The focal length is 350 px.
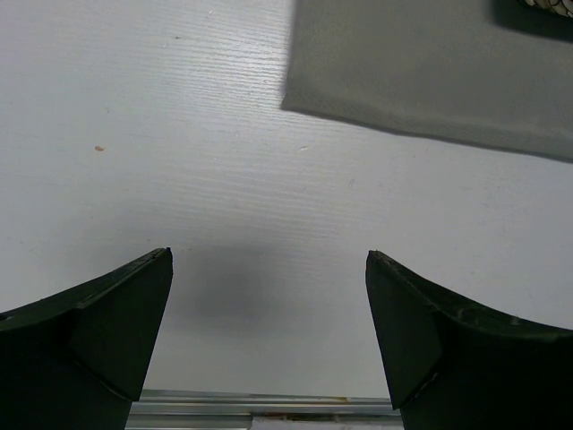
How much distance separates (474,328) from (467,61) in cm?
27.2

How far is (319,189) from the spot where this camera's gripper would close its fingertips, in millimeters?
150

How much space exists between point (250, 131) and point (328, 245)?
0.374 ft

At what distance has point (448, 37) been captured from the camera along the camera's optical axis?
0.27 meters

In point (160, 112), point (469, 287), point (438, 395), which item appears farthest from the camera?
point (469, 287)

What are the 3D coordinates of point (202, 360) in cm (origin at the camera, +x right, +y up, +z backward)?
(-6.9, -12.7, -31.3)

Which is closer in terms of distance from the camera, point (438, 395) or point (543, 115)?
point (438, 395)

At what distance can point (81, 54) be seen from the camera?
25.2 cm

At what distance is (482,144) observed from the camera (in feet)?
0.97

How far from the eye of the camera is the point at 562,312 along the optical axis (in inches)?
13.27

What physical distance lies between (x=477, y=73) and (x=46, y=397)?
0.33 m

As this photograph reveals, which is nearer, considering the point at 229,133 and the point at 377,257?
the point at 377,257

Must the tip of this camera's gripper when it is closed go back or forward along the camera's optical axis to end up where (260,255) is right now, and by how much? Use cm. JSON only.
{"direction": "forward", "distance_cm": 14.7}

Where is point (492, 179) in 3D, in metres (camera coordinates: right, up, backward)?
(0.185, 0.034, -0.302)

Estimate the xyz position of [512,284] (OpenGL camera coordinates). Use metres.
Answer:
(0.218, -0.062, -0.326)

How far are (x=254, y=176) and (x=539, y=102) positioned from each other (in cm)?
23.9

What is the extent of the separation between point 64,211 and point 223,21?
0.19 m

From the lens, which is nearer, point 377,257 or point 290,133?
point 377,257

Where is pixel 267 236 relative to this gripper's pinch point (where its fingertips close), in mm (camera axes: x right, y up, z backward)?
(-5, 1, -144)

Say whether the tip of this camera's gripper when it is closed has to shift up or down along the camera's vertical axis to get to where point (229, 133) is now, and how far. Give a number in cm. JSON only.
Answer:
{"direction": "up", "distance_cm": 8.2}

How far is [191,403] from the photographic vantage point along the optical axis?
0.32m

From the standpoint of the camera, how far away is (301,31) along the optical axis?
0.26 meters

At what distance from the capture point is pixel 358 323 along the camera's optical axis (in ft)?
1.05

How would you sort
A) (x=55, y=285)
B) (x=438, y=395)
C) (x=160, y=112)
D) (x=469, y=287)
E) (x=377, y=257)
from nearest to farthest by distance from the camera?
1. (x=438, y=395)
2. (x=377, y=257)
3. (x=160, y=112)
4. (x=55, y=285)
5. (x=469, y=287)

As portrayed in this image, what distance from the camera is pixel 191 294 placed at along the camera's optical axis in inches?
11.74

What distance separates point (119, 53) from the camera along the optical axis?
254mm

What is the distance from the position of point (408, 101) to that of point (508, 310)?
0.22 meters
